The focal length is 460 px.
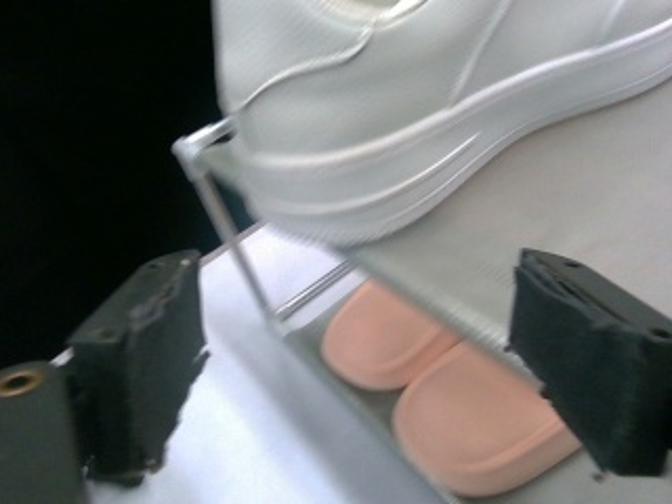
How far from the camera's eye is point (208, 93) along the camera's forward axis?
1142 mm

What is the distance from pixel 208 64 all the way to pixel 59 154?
0.41 metres

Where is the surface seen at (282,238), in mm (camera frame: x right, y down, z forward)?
(-62, -16, 525)

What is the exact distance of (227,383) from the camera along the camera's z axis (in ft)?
1.27

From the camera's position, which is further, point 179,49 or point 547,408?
point 179,49

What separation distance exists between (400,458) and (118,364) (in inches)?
10.85

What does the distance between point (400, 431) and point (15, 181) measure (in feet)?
3.58

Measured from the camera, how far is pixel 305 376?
0.37m

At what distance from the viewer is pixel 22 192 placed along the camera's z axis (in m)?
1.02

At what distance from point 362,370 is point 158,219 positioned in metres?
1.02

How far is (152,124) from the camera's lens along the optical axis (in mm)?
1104

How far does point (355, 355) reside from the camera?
0.34 m

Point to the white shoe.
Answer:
(353, 133)

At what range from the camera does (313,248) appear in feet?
1.62

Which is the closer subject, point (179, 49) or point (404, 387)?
point (404, 387)

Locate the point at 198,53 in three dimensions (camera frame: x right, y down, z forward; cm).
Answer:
(-33.4, -48.2, 109.1)

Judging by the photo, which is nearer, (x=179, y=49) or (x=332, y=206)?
(x=332, y=206)

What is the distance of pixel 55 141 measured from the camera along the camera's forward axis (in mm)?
1014
